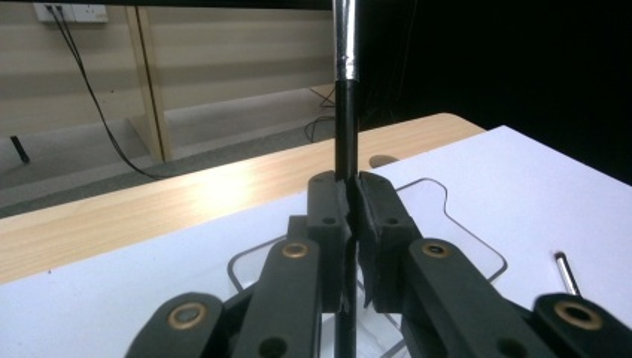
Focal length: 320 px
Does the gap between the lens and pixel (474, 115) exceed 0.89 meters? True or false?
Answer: true
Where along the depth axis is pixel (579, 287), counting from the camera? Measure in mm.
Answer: Maybe 270 millimeters.
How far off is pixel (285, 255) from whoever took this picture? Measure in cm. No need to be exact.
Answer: Maybe 7 centimeters.
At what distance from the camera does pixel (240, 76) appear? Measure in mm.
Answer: 1411 millimeters, roughly.
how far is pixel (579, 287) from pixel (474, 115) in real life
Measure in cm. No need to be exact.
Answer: My estimate is 97 centimeters.
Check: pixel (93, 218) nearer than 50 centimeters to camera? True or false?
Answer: true
